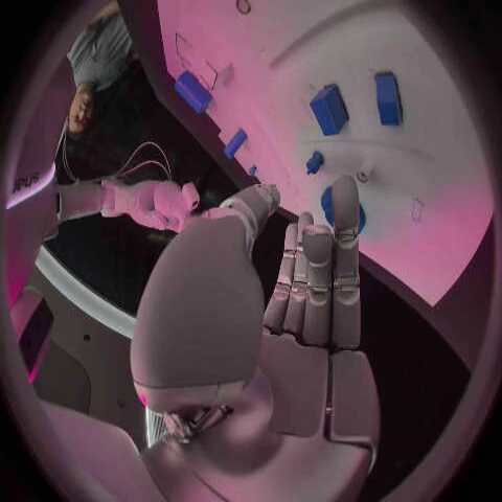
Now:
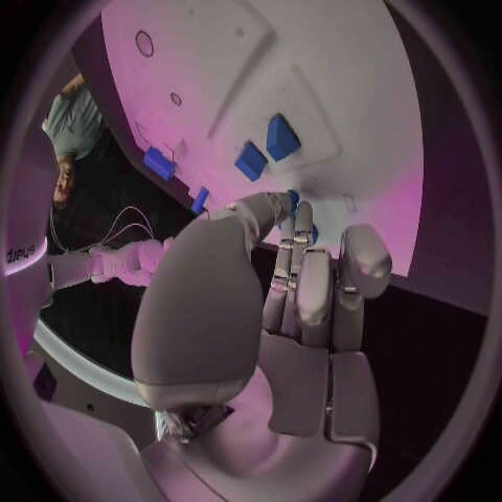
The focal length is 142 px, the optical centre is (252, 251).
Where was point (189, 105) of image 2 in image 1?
[260, 18]
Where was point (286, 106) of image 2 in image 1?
[402, 69]
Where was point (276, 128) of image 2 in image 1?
[389, 85]
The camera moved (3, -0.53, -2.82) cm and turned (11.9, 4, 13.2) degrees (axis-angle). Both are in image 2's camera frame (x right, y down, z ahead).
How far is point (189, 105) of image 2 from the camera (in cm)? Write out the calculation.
In image 1: (260, 18)
Lens distortion: too large to triangulate
Depth ≈ 9.2 cm
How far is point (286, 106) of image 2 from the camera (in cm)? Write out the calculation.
In image 1: (402, 69)
Lens distortion: too large to triangulate
Depth ≈ 6.6 cm
